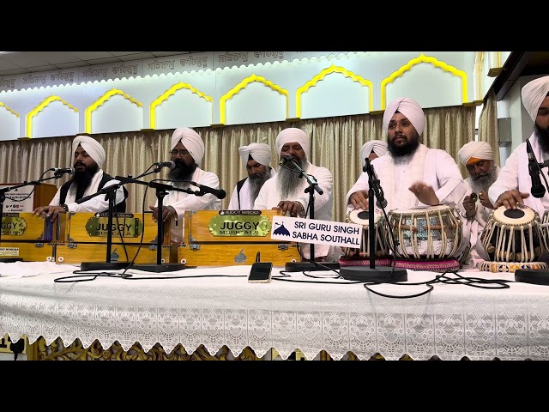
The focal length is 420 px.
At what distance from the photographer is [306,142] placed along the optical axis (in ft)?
13.7

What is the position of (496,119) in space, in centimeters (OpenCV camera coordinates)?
(277, -108, 529)

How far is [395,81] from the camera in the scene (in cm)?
587

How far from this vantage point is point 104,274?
1.85 metres

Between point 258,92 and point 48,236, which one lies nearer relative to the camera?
point 48,236

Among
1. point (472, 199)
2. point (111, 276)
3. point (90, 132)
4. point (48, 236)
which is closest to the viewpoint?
point (111, 276)

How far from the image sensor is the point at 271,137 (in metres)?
6.36

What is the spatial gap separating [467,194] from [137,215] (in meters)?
2.85

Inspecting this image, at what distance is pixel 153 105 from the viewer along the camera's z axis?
6793 millimetres

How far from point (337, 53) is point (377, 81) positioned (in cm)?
74

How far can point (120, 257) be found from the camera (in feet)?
8.03

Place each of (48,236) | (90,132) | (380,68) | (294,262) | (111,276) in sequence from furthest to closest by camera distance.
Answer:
(90,132) > (380,68) > (48,236) > (294,262) > (111,276)

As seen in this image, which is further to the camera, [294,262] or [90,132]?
[90,132]

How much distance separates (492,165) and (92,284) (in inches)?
162

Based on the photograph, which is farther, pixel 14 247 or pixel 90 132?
pixel 90 132

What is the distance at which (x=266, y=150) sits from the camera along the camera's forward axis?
16.0ft

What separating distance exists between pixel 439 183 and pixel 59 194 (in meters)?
3.29

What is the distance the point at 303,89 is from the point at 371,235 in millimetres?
4939

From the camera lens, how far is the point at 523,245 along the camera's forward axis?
1.84 m

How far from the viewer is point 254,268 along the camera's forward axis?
166cm

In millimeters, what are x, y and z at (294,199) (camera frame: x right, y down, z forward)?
(177, -57, 3715)

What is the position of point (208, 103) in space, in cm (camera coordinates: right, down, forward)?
(-104, -161, 663)

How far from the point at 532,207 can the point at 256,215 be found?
1.51 metres
